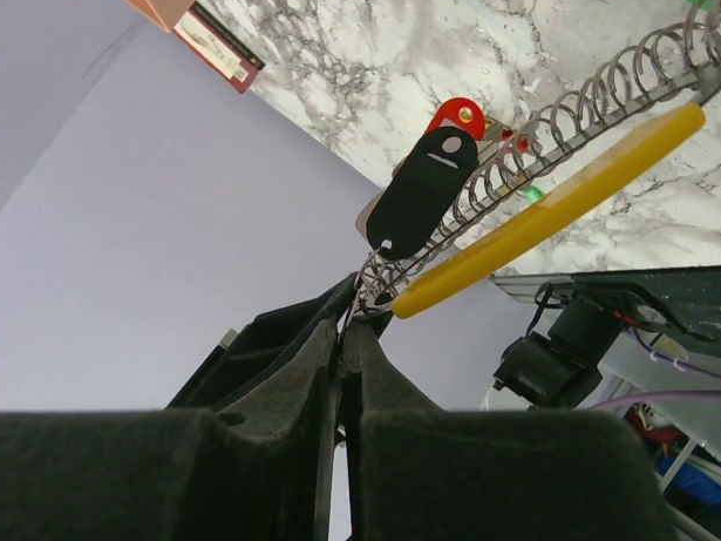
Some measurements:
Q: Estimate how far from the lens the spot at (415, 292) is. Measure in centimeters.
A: It's 11.8 cm away.
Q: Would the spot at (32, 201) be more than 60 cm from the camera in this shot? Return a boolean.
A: true
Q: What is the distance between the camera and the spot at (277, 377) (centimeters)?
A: About 9.6 cm.
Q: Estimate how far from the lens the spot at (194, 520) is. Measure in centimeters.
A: 3.3 cm.
